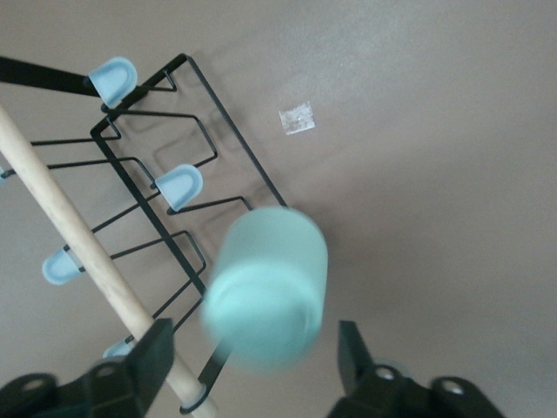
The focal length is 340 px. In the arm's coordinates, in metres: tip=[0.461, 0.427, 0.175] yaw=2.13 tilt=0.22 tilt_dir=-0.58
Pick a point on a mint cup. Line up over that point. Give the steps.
Mint cup: at (268, 286)
Where the gripper would land: (270, 306)
Gap right in the image ≈ -0.002 m
Gap up in the image ≈ 0.010 m
Image right, in the arm's axes = (cos(yaw), sin(yaw)) = (cos(2.13), sin(2.13)) = (-0.531, 0.848)
Image up, in the arm's axes = (-sin(yaw), cos(yaw)) = (-0.848, -0.531)
Move = gap right × image right + gap up × image up = -0.002 × (-0.531, 0.848) + 0.010 × (-0.848, -0.531) = (-0.007, -0.007) m
Goal = tip + move = (0.461, 0.427) + (-0.007, -0.007) = (0.454, 0.420) m
Distance to move = √((-0.007)² + (-0.007)²) = 0.010 m
Lined up before the move (within 0.02 m)? 0.010 < 0.02, so yes
